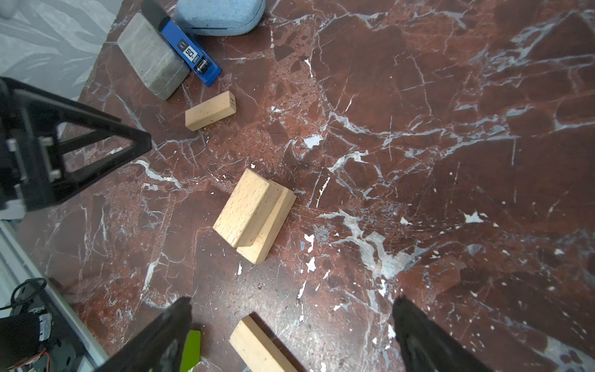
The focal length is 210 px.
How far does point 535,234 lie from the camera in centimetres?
15.7

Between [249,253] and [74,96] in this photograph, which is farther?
[74,96]

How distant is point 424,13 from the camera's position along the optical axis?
0.723 feet

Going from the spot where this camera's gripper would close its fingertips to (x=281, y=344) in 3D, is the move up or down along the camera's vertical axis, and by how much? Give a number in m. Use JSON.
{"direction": "down", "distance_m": 0.094}

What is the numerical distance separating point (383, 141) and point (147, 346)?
21.9cm

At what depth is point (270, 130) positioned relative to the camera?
260 millimetres

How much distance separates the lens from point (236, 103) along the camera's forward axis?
28.9 cm

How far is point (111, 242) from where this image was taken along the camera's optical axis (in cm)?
32.3

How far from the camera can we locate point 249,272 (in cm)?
23.2

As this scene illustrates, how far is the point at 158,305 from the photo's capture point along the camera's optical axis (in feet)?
0.877

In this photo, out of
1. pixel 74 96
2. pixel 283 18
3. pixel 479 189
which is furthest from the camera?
pixel 74 96

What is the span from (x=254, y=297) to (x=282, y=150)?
0.155 meters

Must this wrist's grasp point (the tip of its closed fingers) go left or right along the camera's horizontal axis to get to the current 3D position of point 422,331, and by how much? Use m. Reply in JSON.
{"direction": "right", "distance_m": 0.048}

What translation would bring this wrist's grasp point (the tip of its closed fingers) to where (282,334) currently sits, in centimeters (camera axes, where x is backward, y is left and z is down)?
(-11.2, 0.6, 8.5)

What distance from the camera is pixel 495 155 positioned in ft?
0.574

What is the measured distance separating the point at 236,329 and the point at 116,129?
200 mm

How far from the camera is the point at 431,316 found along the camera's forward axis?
0.168 m

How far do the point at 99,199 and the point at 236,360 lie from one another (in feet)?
1.100

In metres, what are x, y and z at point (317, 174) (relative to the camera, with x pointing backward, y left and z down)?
(-0.227, -0.030, -0.013)

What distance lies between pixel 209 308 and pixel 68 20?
665 millimetres

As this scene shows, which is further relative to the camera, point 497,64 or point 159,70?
point 159,70

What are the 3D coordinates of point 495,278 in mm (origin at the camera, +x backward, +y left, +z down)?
(-160, -157, 65)

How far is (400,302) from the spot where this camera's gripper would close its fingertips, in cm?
4.9

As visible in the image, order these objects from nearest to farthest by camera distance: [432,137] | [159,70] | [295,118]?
[432,137] → [295,118] → [159,70]

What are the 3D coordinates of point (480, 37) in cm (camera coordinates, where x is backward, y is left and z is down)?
(-19.7, -17.9, -13.2)

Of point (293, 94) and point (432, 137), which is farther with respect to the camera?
point (293, 94)

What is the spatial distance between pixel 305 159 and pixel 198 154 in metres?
0.158
